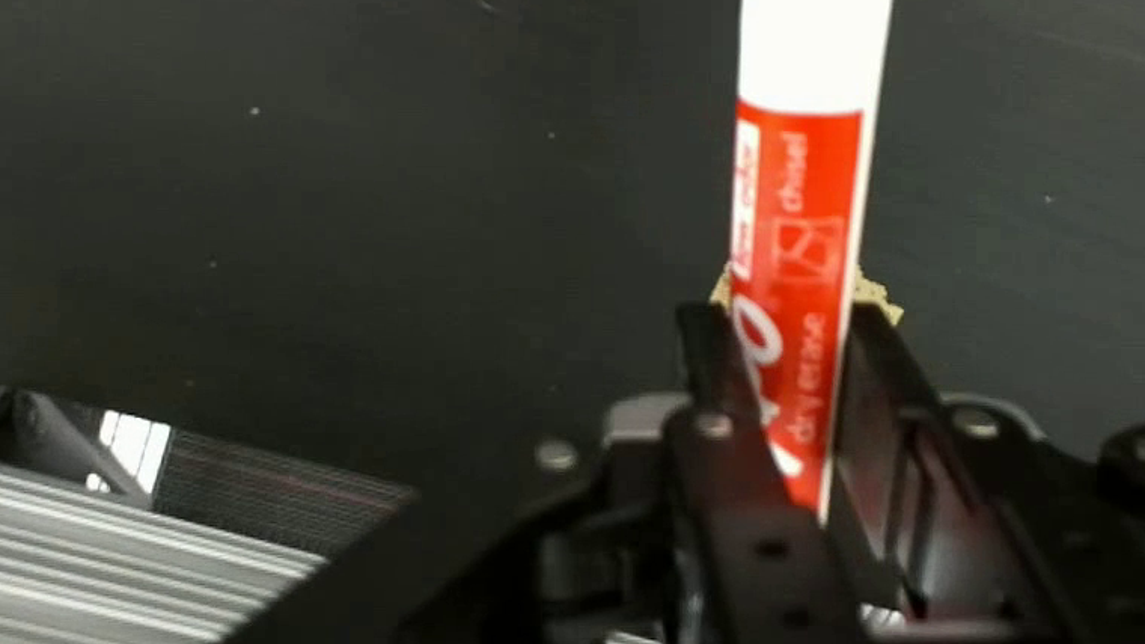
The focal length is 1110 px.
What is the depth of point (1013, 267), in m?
0.293
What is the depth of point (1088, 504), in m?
0.104
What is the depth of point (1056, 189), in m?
0.285
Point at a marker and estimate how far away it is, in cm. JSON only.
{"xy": [818, 163], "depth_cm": 14.0}
